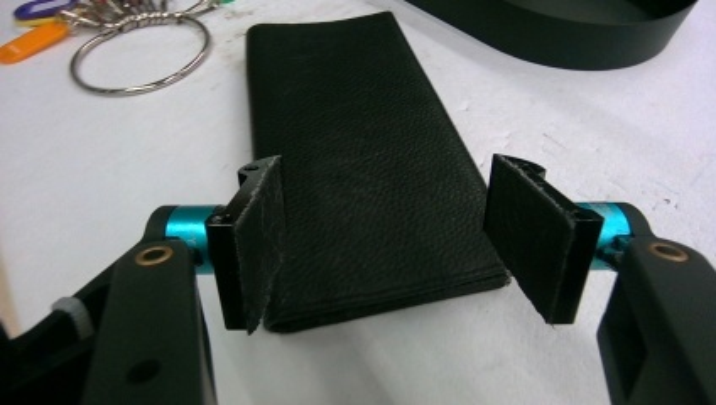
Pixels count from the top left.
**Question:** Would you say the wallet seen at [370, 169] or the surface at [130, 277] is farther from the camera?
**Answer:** wallet seen at [370, 169]

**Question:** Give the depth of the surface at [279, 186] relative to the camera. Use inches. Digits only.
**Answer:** 4.1

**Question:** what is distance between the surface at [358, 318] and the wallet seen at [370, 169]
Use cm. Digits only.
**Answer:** 6.1

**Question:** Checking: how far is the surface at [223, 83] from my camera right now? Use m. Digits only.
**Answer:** 0.222

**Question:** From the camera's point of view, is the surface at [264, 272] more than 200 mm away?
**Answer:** no

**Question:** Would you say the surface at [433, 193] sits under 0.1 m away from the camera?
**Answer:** no

